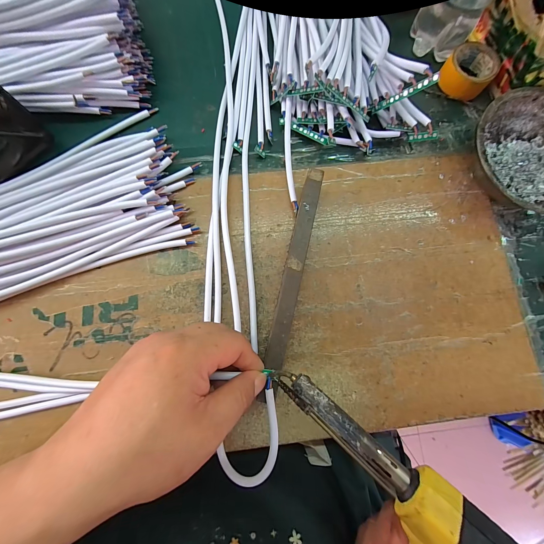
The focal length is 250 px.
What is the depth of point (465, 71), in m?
0.270
